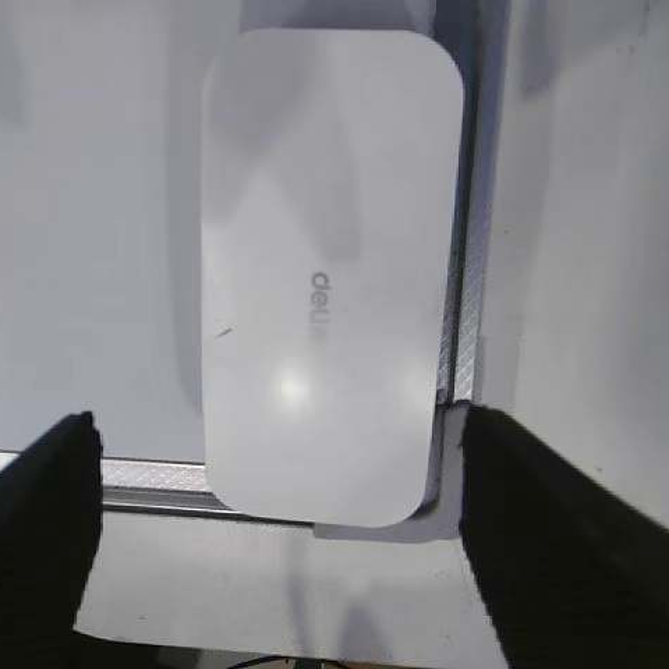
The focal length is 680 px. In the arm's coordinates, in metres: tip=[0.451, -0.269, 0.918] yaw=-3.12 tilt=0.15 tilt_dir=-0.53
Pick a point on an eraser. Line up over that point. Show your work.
Eraser: at (328, 272)
Spot straight below the gripper: (302, 332)
Gap right in the picture: about 0.006 m
Gap up in the picture: about 0.016 m
Picture right, in the arm's axes = (cos(yaw), sin(yaw)) = (cos(-3.12), sin(-3.12)) = (-1.000, -0.022)
Picture up, in the arm's axes = (-sin(yaw), cos(yaw)) = (0.022, -1.000)
Move = gap right * picture right + gap up * picture up = 0.006 * (-1.000, -0.022) + 0.016 * (0.022, -1.000) = (-0.006, -0.016) m
New position = tip + move = (0.451, -0.269) + (-0.006, -0.016) = (0.445, -0.285) m
Distance to move = sqrt((-0.006)^2 + (-0.016)^2) = 0.017 m
Lined up before the move (within 0.02 m)? 0.017 < 0.02, so yes
